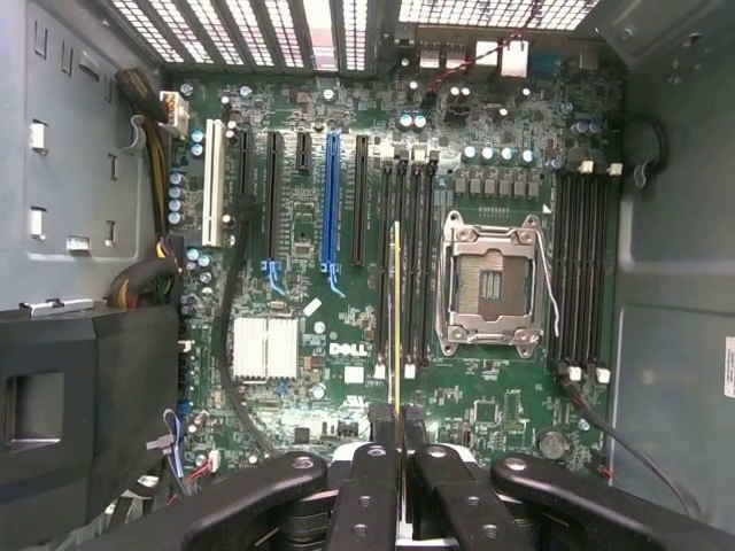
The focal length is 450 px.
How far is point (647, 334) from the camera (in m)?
0.291
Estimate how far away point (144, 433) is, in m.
0.254
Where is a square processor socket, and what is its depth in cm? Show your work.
Position in the image: (490, 272)
Opposite edges: (488, 345), (492, 226)
Apparent size = √((492 − 488)² + (345 − 226)²) = 119 px
Real size ≈ 8.4 cm
Distance from the camera = focal length × real size / apparent size = 450 × 8.4 / 119 = 31.8 cm
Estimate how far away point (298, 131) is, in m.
0.319
